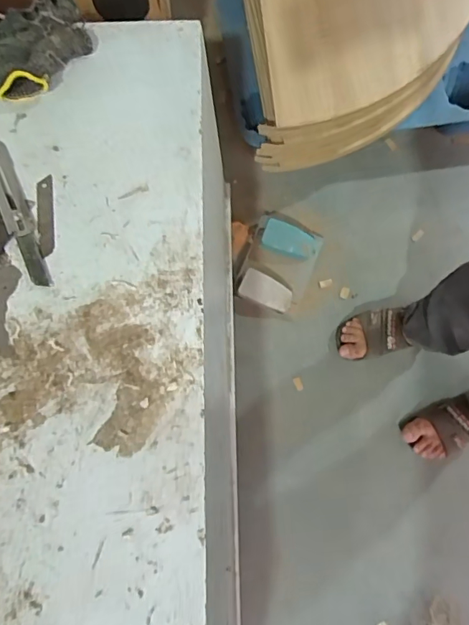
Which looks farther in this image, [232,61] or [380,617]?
[232,61]

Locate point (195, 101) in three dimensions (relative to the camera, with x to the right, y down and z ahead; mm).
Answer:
(-46, -255, 556)

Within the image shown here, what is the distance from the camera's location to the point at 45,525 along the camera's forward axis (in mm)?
453

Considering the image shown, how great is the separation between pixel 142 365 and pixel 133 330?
3.8cm

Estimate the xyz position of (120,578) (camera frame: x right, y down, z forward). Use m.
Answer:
(-0.101, 0.238, 0.439)

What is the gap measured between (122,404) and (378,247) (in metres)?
0.768

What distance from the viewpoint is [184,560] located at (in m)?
0.439

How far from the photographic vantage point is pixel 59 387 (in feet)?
1.583

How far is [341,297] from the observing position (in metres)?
1.031

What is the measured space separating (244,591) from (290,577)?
0.289 ft

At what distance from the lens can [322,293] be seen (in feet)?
3.398

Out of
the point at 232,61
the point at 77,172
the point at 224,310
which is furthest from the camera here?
the point at 232,61

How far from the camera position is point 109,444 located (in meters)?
0.466

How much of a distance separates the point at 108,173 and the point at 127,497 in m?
0.344

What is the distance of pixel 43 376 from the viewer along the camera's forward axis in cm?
48.5

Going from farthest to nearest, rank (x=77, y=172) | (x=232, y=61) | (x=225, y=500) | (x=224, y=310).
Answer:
(x=232, y=61)
(x=224, y=310)
(x=225, y=500)
(x=77, y=172)

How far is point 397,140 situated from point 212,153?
465mm

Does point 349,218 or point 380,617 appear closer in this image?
point 380,617

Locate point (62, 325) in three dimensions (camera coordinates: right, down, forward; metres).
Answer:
(-0.176, 0.012, 0.496)

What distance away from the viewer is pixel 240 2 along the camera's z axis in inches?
41.64

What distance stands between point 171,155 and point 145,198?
0.062 meters

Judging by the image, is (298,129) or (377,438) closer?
(298,129)

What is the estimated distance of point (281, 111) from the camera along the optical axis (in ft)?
2.639
